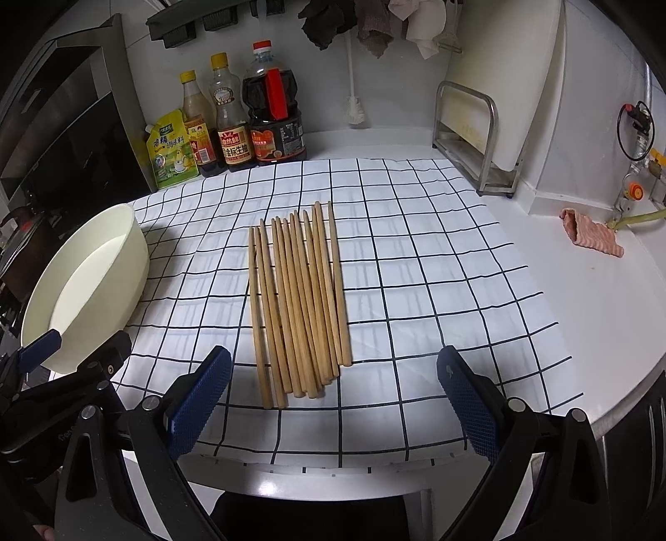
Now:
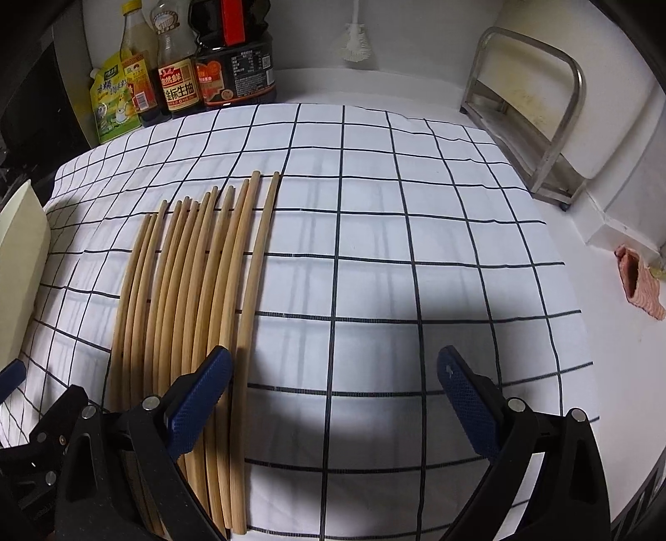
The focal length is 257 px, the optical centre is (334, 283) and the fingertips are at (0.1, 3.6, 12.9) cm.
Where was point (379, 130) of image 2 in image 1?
[381, 172]
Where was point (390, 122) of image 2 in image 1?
[386, 166]
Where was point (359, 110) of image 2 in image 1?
[366, 160]
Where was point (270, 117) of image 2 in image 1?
[313, 169]
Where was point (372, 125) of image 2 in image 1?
[376, 169]
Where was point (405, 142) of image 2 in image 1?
[397, 177]
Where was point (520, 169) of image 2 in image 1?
[471, 178]
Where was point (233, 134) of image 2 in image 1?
[291, 180]
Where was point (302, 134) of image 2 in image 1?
[336, 179]
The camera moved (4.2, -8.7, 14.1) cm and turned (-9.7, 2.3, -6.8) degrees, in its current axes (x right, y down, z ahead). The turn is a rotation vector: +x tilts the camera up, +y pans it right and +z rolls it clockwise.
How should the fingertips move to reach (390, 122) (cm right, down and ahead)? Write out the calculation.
Match in image 1: (386, 166)
Lens distortion: too large to triangulate
Estimated depth ≈ 22.4 cm
Right of the camera ≈ 5.8 cm
Down from the camera ≈ -16.7 cm
Offset = (right, down, depth) - fingertips = (5.8, -16.7, 22.4) - (0.1, 3.6, 12.9) = (5.7, -20.3, 9.5) cm
Is that point where the fingertips would close? no
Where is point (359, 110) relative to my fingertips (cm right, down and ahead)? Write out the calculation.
Match in image 1: (366, 160)
Lens distortion: too large to triangulate
Estimated depth ≈ 22.6 cm
Right of the camera ≈ 2.6 cm
Down from the camera ≈ -18.4 cm
Offset = (right, down, depth) - fingertips = (2.6, -18.4, 22.6) - (0.1, 3.6, 12.9) = (2.5, -22.0, 9.7) cm
Is that point where the fingertips would close? no
